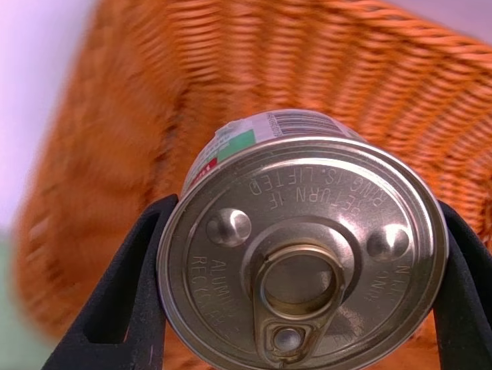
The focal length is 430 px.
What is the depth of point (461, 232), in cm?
10.5
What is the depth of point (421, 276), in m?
0.102
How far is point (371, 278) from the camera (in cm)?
10.2
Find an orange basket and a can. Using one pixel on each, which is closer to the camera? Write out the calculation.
Orange basket: at (203, 55), depth ≈ 25.4 cm
Can: at (303, 249), depth ≈ 9.4 cm
Comparison: 9.4 < 25.4
Answer: can
